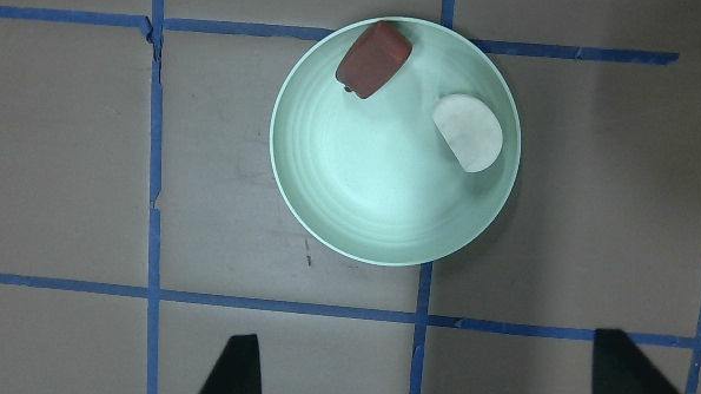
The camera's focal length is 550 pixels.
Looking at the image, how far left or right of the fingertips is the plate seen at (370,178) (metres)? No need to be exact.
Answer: left by 0.02
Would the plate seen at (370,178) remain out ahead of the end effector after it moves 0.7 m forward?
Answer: nope
